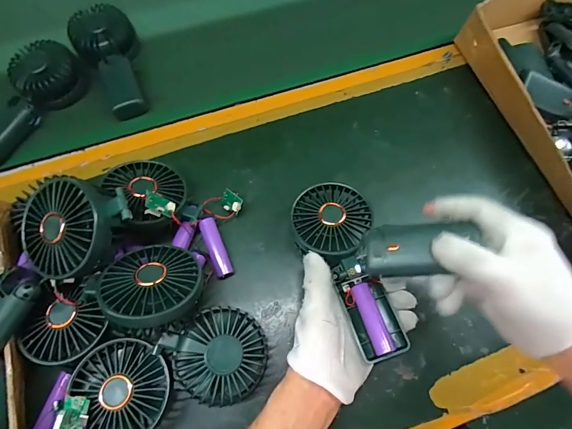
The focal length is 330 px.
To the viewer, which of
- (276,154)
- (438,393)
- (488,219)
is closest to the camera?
(488,219)

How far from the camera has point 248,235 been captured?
1.288 ft

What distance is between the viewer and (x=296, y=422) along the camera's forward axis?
274 millimetres

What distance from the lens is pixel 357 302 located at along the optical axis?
328 mm

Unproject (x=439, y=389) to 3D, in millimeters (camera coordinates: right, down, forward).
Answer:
(154, 176, 336)

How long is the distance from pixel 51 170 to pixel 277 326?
1.116 feet

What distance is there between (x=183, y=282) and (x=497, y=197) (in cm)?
38.1

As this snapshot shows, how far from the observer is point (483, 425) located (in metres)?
0.92

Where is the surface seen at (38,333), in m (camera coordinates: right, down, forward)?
(-0.229, 0.110, 0.308)

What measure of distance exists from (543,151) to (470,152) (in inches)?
3.00

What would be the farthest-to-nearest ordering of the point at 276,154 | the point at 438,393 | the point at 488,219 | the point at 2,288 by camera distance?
the point at 276,154 → the point at 438,393 → the point at 2,288 → the point at 488,219

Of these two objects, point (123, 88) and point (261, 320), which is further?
point (123, 88)

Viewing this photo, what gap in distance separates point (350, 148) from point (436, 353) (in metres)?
0.26

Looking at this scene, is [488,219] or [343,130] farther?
[343,130]

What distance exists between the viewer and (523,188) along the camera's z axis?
416 millimetres

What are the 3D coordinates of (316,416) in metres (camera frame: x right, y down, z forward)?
(0.025, 0.169, 0.279)

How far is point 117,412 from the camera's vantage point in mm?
287

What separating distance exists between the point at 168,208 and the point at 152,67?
11.12 inches

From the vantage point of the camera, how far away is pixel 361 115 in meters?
0.45

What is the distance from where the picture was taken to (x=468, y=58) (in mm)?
475

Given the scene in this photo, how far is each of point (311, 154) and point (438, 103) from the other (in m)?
0.20

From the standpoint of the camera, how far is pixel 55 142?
47.1cm

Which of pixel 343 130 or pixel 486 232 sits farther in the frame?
pixel 343 130
